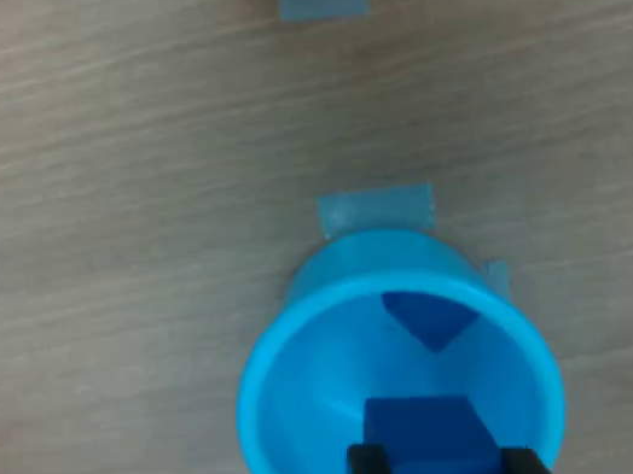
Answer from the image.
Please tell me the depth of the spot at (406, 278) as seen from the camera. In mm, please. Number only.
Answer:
212
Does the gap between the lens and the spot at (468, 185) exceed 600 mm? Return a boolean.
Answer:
False
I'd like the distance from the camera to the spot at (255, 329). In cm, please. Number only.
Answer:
30.2
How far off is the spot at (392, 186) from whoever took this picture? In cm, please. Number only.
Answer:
28.1
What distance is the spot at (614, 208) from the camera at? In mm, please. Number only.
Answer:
281
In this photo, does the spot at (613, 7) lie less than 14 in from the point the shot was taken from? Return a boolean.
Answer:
True
